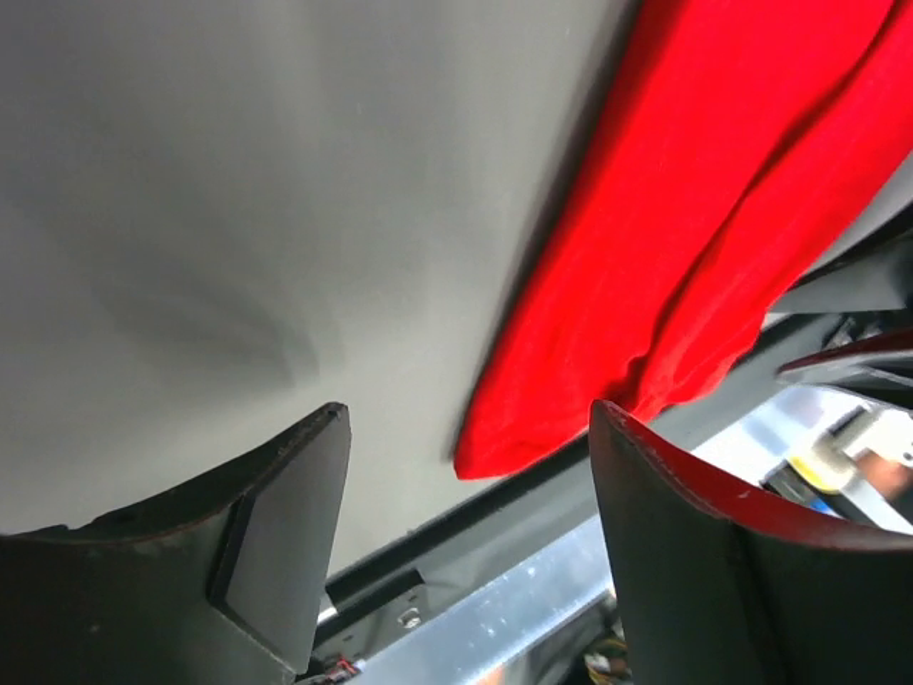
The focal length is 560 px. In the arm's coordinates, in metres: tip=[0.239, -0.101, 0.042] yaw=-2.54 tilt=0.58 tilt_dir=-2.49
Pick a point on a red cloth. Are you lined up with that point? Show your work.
Red cloth: pixel (756, 122)
Going straight down, the gripper lands at: (405, 336)
Error right in the image ≈ 0.132 m
Error up in the image ≈ 0.035 m
Image right, in the arm's axes = (cos(yaw), sin(yaw)) = (cos(-2.54), sin(-2.54)) = (-0.824, -0.566)
Image up, in the arm's axes = (-sin(yaw), cos(yaw)) = (0.566, -0.824)
Move = error right * image right + error up * image up = 0.132 * (-0.824, -0.566) + 0.035 * (0.566, -0.824) = (-0.089, -0.104) m
New position = tip + move = (0.239, -0.101) + (-0.089, -0.104) = (0.150, -0.205) m
Length of the move = sqrt((-0.089)^2 + (-0.104)^2) = 0.137 m
Lined up (within 0.02 m)? 0.137 >= 0.02, so no
